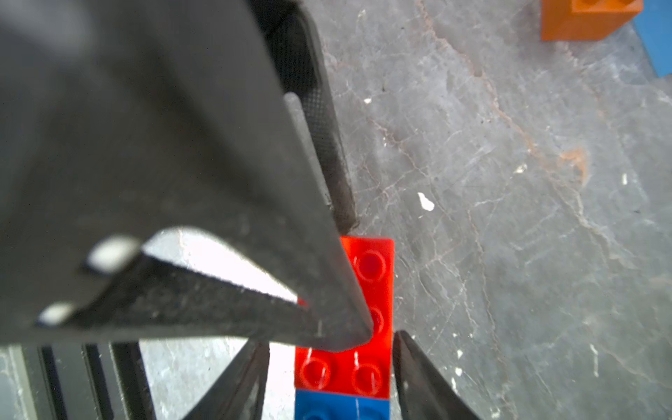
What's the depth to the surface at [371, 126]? About 13.7 cm.
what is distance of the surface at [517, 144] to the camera About 13.1 cm.
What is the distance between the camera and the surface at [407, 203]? About 13.4 cm.
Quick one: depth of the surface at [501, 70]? About 13.3 cm.
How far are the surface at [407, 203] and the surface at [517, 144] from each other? About 6.7 cm.
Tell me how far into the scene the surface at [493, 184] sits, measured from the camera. About 13.1 cm.
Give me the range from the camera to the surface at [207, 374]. About 13.9 cm.
